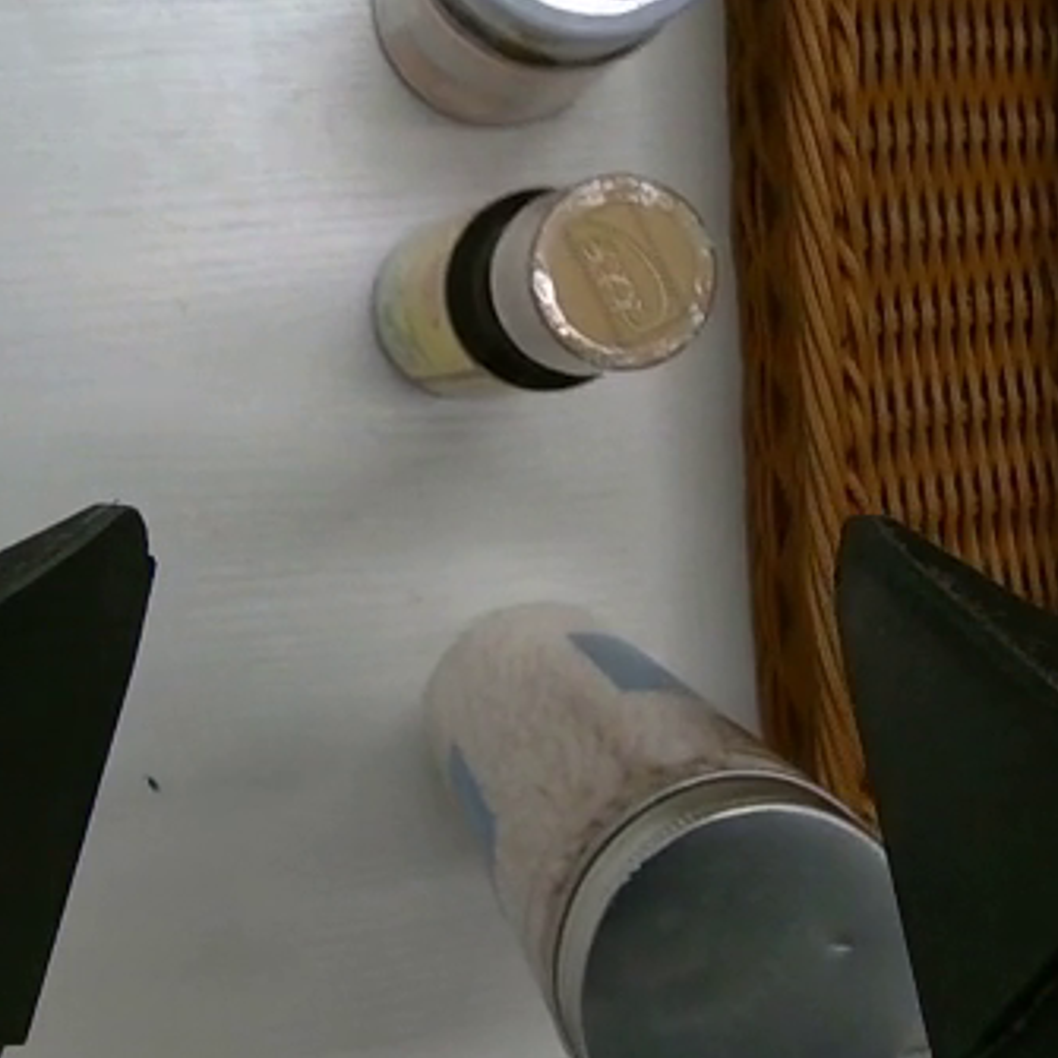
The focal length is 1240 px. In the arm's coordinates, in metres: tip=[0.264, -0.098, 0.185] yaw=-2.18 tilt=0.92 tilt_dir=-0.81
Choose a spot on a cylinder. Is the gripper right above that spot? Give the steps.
Cylinder: at (680, 895)
Where the gripper would land: (348, 475)
Gap right in the picture ≈ 0.035 m
Gap up in the picture ≈ -0.057 m
Picture right, in the arm's axes = (cos(yaw), sin(yaw)) = (cos(-2.18), sin(-2.18)) = (-0.572, -0.820)
Picture up, in the arm's axes = (-sin(yaw), cos(yaw)) = (0.820, -0.572)
Move = gap right × picture right + gap up × picture up = 0.035 × (-0.572, -0.820) + (-0.057) × (0.820, -0.572) = (-0.067, 0.004) m
Target = tip + move = (0.264, -0.098) + (-0.067, 0.004) = (0.197, -0.094) m
Distance to move = √((-0.067)² + 0.004²) = 0.067 m
Lined up (within 0.02 m)? 0.067 ≥ 0.02, so no
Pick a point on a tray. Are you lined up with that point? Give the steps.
Tray: at (806, 263)
Where the gripper would land: (348, 475)
Gap right in the picture ≈ 0.096 m
Gap up in the picture ≈ 0.049 m
Picture right, in the arm's axes = (cos(yaw), sin(yaw)) = (cos(-2.18), sin(-2.18)) = (-0.572, -0.820)
Picture up, in the arm's axes = (-sin(yaw), cos(yaw)) = (0.820, -0.572)
Move = gap right × picture right + gap up × picture up = 0.096 × (-0.572, -0.820) + 0.049 × (0.820, -0.572) = (-0.015, -0.107) m
Target = tip + move = (0.264, -0.098) + (-0.015, -0.107) = (0.249, -0.205) m
Distance to move = √((-0.015)² + (-0.107)²) = 0.108 m
Lined up (within 0.02 m)? 0.108 ≥ 0.02, so no
